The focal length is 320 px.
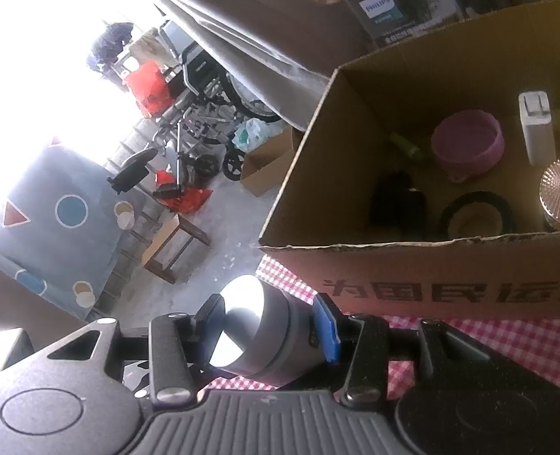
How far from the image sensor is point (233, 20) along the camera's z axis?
37.66 inches

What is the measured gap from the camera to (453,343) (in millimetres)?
77

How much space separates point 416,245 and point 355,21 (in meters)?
1.539

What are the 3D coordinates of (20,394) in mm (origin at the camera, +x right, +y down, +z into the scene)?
(-53, 35, 44)

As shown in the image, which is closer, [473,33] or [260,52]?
[473,33]

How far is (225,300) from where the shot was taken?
141mm

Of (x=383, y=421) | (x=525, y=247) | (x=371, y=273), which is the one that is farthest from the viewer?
(x=371, y=273)

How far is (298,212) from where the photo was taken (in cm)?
22.6

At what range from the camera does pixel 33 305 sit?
720 mm

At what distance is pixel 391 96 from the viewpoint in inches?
11.62

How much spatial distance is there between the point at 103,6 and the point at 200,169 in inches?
54.07

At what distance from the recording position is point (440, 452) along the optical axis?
0.039 m

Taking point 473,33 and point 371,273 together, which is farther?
point 473,33

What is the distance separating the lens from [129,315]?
1.636 metres

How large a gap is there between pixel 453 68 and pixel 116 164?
2.071 meters

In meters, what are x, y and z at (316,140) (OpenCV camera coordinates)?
(0.029, -0.068, 0.249)

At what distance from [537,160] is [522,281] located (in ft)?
0.468

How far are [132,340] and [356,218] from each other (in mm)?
224

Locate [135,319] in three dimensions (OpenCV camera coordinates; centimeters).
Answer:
(-76.7, 49.4, 156.2)

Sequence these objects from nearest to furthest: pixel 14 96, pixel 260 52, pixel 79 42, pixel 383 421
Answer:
1. pixel 383 421
2. pixel 260 52
3. pixel 14 96
4. pixel 79 42

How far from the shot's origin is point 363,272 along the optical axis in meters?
0.176

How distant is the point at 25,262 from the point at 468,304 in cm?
208.3

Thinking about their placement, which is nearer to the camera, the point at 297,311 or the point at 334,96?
the point at 297,311
